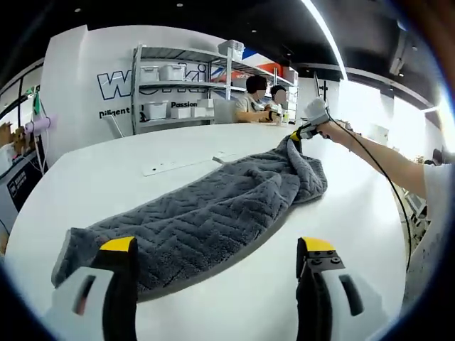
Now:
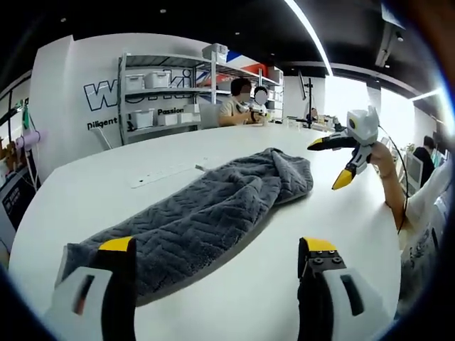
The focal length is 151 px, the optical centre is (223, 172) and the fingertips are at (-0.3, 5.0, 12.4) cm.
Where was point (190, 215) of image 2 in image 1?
[208, 206]
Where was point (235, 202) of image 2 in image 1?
[257, 195]
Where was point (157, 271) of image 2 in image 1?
[170, 264]
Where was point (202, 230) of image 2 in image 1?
[222, 223]
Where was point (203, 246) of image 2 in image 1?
[222, 240]
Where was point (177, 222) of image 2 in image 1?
[194, 212]
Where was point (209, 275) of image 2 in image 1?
[225, 272]
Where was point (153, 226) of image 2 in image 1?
[167, 216]
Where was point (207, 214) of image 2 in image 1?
[227, 206]
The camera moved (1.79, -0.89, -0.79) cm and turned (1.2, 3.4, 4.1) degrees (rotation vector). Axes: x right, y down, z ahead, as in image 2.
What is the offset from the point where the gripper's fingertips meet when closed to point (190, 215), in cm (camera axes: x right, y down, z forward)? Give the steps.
In image 1: (208, 206)
Lens distortion: too large to triangulate
Depth ~ 19.1 cm
Right of the camera ~ -4.4 cm
Down from the camera ~ 5.8 cm
Offset = (right, down, depth) - fingertips = (-4.4, 5.8, 19.1) - (-0.3, 5.0, 12.4) = (-4.1, 0.8, 6.7) cm
If I closed now, would that point be between the fingertips? no
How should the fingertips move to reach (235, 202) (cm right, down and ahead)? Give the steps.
In image 1: (257, 195)
Lens distortion: too large to triangulate
Depth ~ 20.3 cm
Right of the camera = (x - centre x) * depth / focal length = (235 - 223) * 20.3 / 151 = 1.6 cm
Down from the camera = (y - centre y) * depth / focal length = (202 - 172) * 20.3 / 151 = 4.0 cm
Offset = (right, down, depth) - fingertips = (1.6, 4.0, 20.3) - (-0.3, 5.0, 12.4) = (1.9, -1.0, 7.9) cm
If I closed now, would that point be between the fingertips? no
